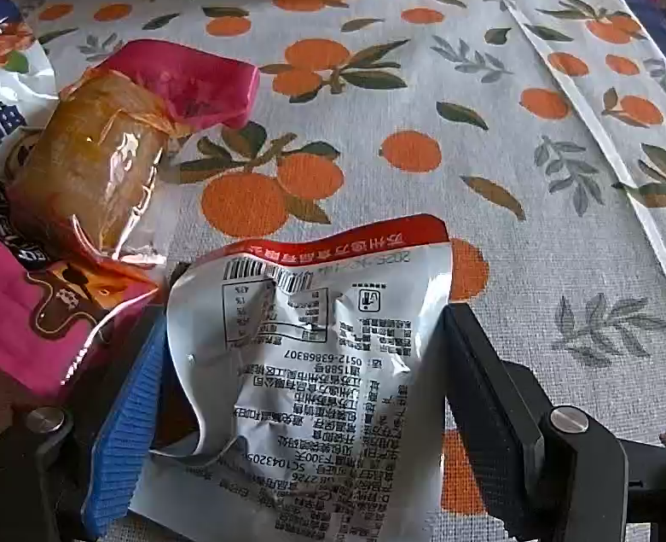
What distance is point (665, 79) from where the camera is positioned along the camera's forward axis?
0.673 feet

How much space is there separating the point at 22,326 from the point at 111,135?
0.179ft

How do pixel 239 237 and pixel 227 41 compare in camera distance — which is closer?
pixel 239 237

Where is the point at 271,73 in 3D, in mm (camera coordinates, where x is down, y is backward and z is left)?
(-76, -192, 24)

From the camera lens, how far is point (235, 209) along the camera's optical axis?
150 mm

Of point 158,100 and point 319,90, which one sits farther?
point 319,90

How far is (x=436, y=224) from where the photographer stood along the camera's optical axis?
11.6 cm

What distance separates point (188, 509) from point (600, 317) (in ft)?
0.37

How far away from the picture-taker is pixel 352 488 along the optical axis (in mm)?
96

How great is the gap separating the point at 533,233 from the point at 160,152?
0.359ft

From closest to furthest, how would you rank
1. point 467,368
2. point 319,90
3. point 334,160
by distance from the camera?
point 467,368
point 334,160
point 319,90

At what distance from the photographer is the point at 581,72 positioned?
0.666ft

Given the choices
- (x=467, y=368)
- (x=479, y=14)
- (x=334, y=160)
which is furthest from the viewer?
(x=479, y=14)

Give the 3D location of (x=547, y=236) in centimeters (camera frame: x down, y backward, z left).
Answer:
(-0.8, -14.7, -6.4)

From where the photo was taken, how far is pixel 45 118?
147 millimetres

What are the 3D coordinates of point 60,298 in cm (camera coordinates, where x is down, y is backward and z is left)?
(0.8, -10.6, 6.0)

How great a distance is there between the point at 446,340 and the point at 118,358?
0.209 feet

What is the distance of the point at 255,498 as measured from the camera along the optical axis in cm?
9.7

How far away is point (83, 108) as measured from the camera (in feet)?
0.40

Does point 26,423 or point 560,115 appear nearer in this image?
point 26,423

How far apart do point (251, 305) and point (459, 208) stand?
7.6 centimetres

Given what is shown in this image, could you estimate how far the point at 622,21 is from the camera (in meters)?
0.24

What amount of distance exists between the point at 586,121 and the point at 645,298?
81 mm
